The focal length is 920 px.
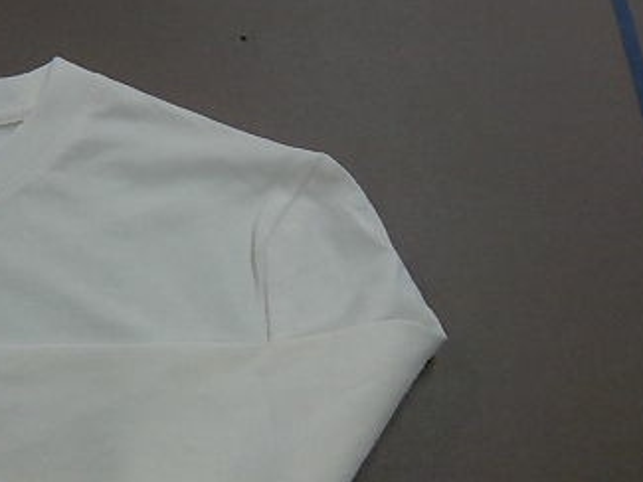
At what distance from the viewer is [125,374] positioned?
352 mm

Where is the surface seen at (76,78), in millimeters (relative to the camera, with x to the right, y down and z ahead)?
(-116, -77, 428)

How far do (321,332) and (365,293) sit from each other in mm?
27

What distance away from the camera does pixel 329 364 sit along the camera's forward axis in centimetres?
36.0

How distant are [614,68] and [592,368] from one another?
189 millimetres

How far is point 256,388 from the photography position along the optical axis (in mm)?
358

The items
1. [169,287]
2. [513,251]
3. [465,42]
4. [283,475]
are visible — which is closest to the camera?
[283,475]

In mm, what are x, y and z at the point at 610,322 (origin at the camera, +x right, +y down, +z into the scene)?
(126, 36, 416)

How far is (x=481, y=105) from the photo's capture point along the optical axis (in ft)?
1.562

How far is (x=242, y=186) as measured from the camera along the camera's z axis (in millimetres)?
415

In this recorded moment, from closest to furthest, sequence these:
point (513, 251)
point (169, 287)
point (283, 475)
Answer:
point (283, 475)
point (169, 287)
point (513, 251)

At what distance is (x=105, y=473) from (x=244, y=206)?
0.449 feet

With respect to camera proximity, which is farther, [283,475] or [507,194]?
[507,194]

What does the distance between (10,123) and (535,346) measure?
25.1cm

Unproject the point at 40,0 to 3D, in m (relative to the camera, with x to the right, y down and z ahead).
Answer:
(-0.141, -0.121, 0.453)

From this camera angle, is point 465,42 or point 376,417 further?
point 465,42

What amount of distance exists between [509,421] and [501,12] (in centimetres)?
24.5

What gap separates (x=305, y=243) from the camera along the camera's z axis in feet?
1.326

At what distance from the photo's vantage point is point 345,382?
35.0 centimetres

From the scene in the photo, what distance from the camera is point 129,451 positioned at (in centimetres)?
33.5

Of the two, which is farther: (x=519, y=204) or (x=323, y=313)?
(x=519, y=204)

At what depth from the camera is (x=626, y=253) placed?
441 mm

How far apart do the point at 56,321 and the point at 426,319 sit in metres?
0.152
